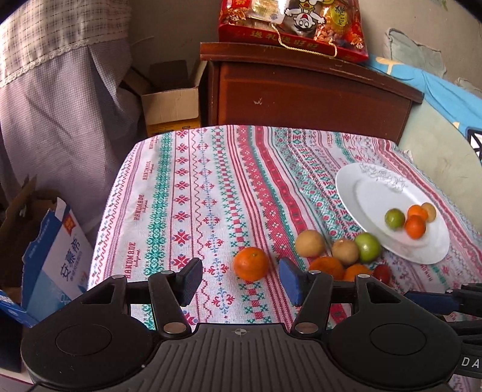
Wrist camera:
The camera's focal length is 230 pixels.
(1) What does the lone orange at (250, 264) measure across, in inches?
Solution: About 1.2 inches.
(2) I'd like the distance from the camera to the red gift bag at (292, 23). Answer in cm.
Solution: About 39.4 centimeters.
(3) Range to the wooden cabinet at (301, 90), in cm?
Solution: About 33.8 centimeters.
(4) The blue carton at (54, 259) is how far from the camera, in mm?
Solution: About 289 millimeters.
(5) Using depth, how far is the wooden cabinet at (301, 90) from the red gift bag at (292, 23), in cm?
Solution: About 24.7 centimeters.
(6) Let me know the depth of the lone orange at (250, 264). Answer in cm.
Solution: About 17.8 centimeters.
